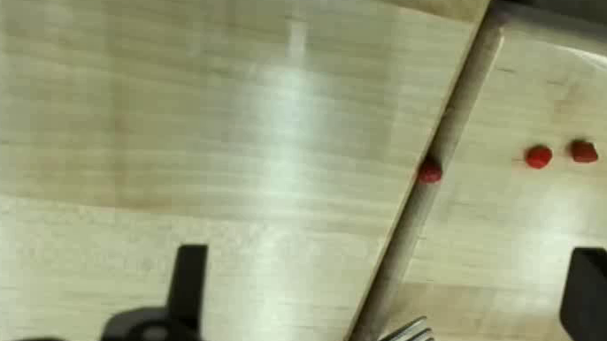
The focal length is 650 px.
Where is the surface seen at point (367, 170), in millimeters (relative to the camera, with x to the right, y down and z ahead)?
(22, 0, 222)

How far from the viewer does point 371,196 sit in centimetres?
22.8

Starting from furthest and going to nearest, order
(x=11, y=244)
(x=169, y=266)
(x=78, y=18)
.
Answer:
(x=169, y=266) > (x=11, y=244) > (x=78, y=18)

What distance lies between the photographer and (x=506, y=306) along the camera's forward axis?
0.907 ft

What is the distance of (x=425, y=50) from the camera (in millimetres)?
209

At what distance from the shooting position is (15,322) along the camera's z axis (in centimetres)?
20.8

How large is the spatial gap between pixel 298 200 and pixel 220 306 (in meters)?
0.049

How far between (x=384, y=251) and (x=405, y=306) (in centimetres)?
2.9

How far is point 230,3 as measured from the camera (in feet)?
0.603

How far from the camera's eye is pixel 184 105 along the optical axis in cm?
19.3

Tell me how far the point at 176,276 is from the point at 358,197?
0.102 meters

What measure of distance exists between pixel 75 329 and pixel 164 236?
47 millimetres

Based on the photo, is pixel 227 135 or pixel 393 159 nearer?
pixel 227 135

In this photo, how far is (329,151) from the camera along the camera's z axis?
21.5 centimetres

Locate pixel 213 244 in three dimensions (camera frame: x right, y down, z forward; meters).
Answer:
(-0.030, 0.025, 0.217)

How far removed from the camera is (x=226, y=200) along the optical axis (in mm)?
211

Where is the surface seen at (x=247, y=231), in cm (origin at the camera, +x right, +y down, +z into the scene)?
(-1.9, 2.1, 21.9)

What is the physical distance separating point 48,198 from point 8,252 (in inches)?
0.89

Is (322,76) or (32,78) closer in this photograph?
(32,78)

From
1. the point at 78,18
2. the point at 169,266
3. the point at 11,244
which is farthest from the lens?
the point at 169,266

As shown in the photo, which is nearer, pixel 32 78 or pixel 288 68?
pixel 32 78

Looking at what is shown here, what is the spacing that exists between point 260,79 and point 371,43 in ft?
0.117

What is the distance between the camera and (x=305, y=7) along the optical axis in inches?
7.52
